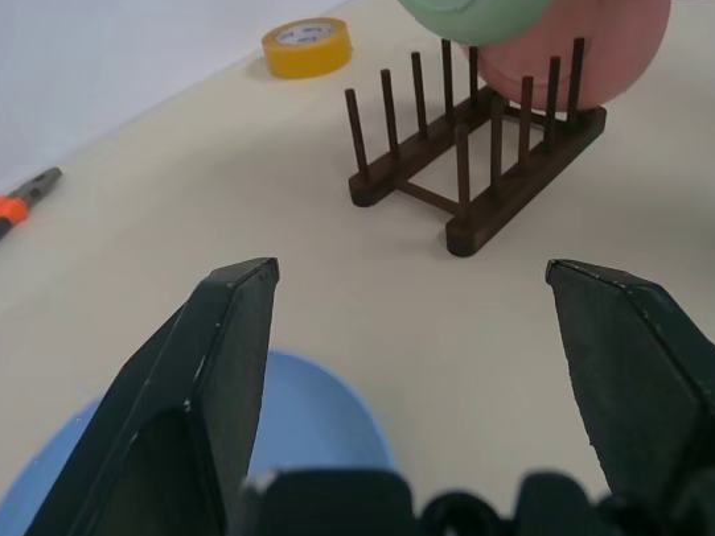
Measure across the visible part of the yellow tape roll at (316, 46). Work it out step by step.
Real span ≈ 10.3 cm
Endpoints: (264, 58), (350, 39)
Span in the image = sqrt((350 - 264)^2 + (58 - 39)^2) = 88 px
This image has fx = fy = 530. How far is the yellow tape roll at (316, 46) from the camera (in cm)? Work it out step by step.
Depth = focal length * real span / span in the image = 530 * 10.3 / 88 = 62.0 cm
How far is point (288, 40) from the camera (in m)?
0.63
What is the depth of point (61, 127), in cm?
54.6
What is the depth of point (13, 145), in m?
0.52
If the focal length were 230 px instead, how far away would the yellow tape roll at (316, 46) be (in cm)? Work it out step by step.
Depth = focal length * real span / span in the image = 230 * 10.3 / 88 = 26.9 cm
